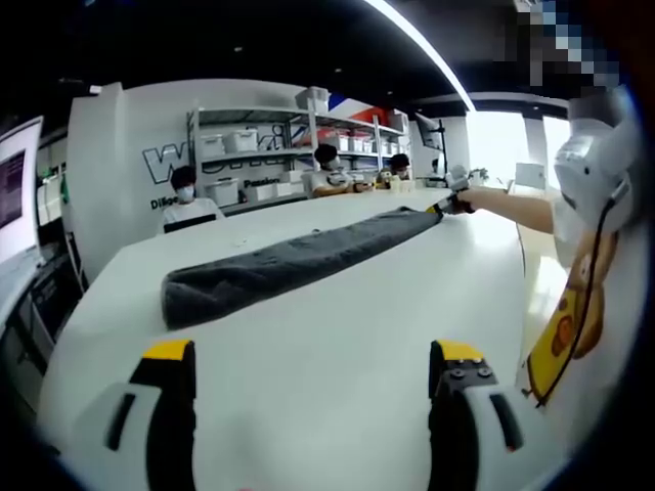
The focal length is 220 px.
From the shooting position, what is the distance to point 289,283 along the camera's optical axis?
30.3 cm

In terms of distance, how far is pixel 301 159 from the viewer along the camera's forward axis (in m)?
3.061

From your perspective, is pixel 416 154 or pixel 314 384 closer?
pixel 314 384

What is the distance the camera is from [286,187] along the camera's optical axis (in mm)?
2561

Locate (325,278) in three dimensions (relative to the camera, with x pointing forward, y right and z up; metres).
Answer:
(0.329, 0.005, -0.051)

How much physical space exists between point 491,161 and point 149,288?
6.384 meters

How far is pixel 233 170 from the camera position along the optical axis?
2.453m

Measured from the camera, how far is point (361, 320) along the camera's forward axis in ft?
0.735

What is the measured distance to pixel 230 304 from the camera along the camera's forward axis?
0.856ft

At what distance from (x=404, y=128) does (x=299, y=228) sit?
17.433 feet

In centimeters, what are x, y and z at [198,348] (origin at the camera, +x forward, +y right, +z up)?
(18.7, -13.5, -11.1)

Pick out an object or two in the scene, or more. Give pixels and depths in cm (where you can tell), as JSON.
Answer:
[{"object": "white table", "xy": [338, 338], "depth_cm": 20.1}, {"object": "dark grey towel", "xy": [297, 261], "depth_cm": 31.6}, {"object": "monitor", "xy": [15, 189]}]

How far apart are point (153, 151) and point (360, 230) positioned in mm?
2604

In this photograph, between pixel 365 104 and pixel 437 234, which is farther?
pixel 365 104

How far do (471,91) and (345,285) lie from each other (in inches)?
233.92

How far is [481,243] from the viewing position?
15.47 inches

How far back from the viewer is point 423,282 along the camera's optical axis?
281mm

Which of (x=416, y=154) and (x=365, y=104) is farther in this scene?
(x=416, y=154)
